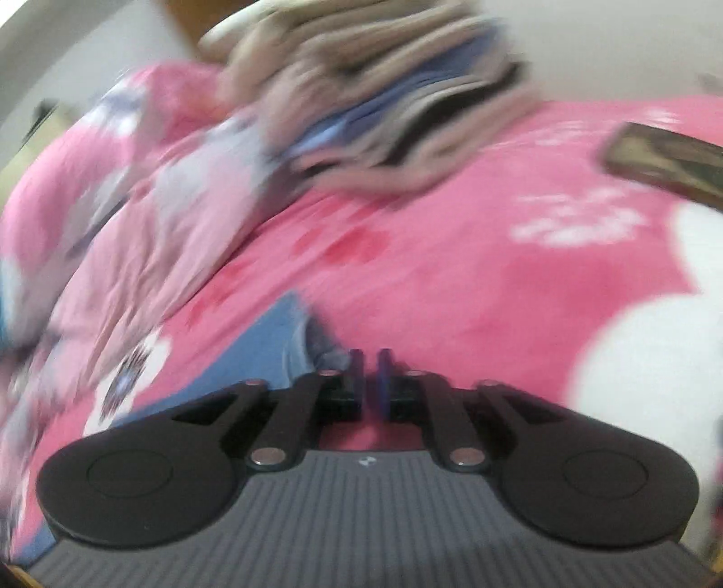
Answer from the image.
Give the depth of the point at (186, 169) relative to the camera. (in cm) It's 47.8 cm away.
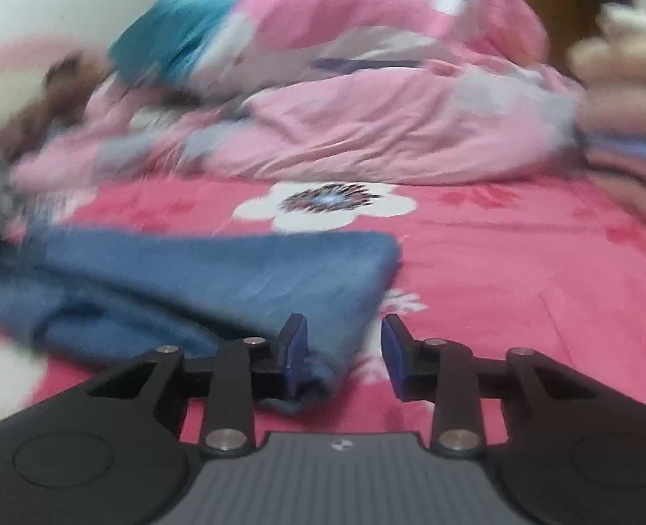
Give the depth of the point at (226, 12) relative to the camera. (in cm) It's 81.5 cm away.
